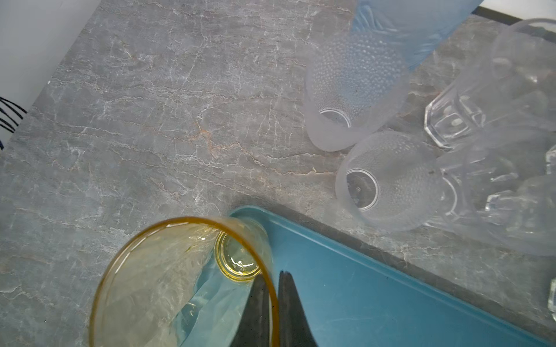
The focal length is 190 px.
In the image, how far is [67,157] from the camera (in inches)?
10.59

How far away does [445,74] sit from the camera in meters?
0.242

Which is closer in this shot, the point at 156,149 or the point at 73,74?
the point at 156,149

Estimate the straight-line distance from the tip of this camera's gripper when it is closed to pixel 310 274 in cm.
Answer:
13.6

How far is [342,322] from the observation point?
0.659 ft

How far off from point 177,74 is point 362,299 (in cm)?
35.0

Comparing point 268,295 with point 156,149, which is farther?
point 156,149

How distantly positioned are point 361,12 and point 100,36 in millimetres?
372

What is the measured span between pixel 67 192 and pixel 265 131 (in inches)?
10.83

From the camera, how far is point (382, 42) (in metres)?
0.153

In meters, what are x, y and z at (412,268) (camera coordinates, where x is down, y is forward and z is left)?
(0.097, 0.209, -0.151)

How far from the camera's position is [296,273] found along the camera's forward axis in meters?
0.213

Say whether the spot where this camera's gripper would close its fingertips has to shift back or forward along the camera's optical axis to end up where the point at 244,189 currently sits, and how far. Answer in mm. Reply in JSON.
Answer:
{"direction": "forward", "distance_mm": 145}

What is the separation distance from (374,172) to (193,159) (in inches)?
8.73

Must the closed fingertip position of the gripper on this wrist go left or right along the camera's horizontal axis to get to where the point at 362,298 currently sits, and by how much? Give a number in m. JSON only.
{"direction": "right", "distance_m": 0.096}

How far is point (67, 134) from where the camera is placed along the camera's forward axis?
0.904 ft

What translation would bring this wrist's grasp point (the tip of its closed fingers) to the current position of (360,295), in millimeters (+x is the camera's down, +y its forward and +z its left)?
(71, 110, -94)

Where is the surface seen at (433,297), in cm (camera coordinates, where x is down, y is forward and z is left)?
(11.9, 19.8, -16.5)

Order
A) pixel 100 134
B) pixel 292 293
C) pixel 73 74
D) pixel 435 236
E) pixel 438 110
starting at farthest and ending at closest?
pixel 73 74 > pixel 100 134 > pixel 438 110 > pixel 435 236 > pixel 292 293

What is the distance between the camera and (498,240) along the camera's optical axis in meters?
0.206

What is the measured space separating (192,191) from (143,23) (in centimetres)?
25.9

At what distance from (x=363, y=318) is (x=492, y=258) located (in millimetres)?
148

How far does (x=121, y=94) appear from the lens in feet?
0.914

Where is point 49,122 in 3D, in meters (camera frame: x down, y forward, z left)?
(-0.068, 0.281, 0.322)

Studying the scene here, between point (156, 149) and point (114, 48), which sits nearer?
point (156, 149)

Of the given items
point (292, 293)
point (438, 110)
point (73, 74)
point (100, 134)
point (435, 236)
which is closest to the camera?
point (292, 293)

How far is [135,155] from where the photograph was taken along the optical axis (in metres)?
0.260
